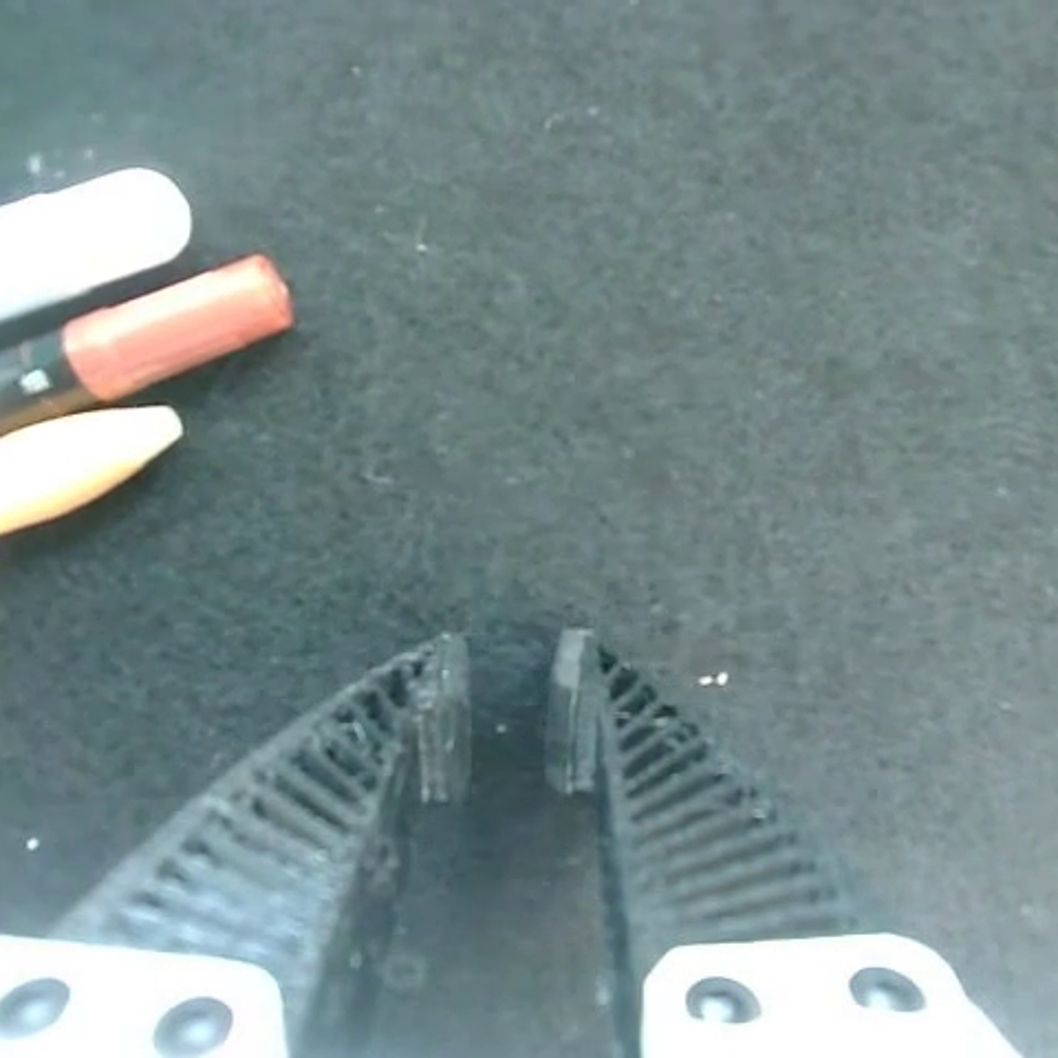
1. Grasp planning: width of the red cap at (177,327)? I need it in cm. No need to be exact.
1 cm
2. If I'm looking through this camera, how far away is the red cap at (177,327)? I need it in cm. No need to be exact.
13 cm
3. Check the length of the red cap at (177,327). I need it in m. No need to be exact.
0.03 m
